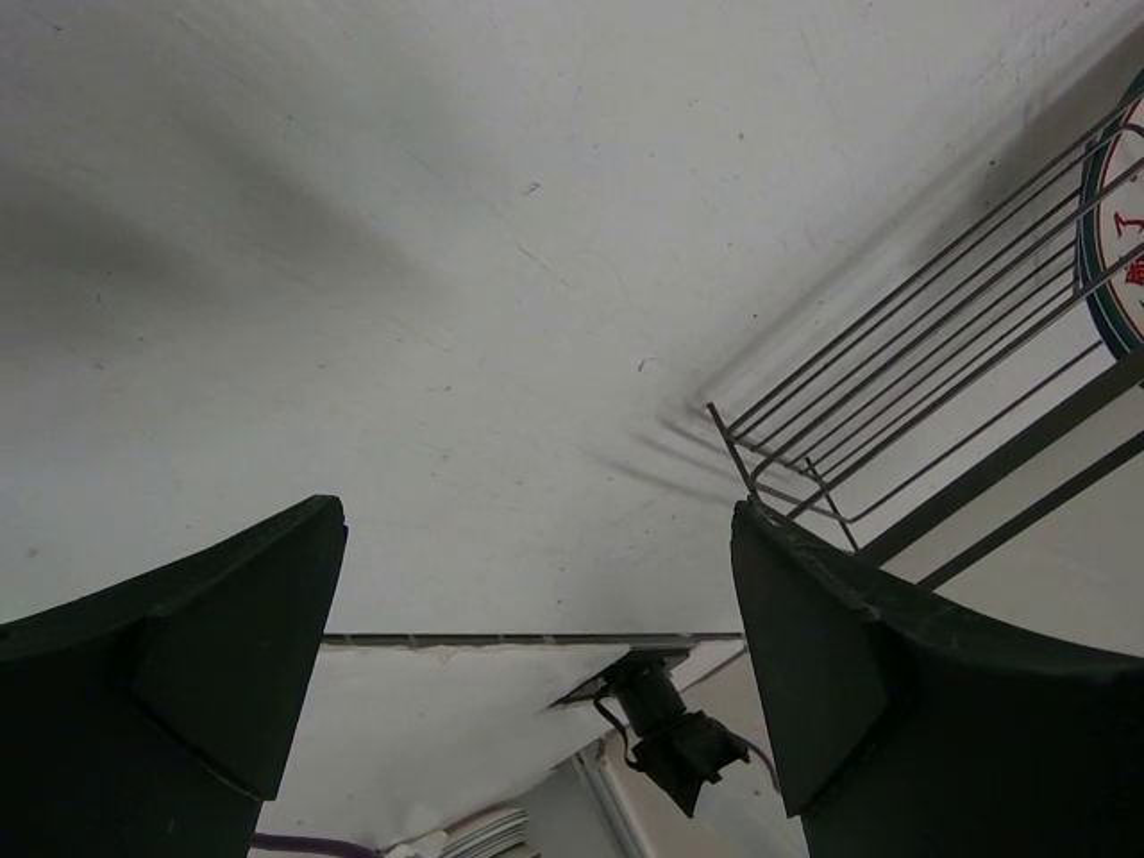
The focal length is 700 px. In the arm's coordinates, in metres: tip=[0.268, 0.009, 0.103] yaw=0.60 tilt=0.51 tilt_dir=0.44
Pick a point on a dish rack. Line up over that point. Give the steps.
Dish rack: at (907, 365)
Going straight down, the gripper lands at: (381, 256)
Gap right in the picture ~ 0.310 m
Gap up in the picture ~ -0.216 m
Picture right, in the arm's axes = (cos(yaw), sin(yaw)) = (cos(0.60), sin(0.60)) = (0.825, 0.565)
Picture up, in the arm's axes = (-sin(yaw), cos(yaw)) = (-0.565, 0.825)
Move = gap right * picture right + gap up * picture up = 0.310 * (0.825, 0.565) + (-0.216) * (-0.565, 0.825) = (0.378, -0.003) m
Goal = tip + move = (0.268, 0.009) + (0.378, -0.003) = (0.646, 0.006) m
Length of the move = sqrt(0.378**2 + (-0.003)**2) = 0.378 m
Lined up to begin with (within 0.02 m)? 0.378 >= 0.02, so no
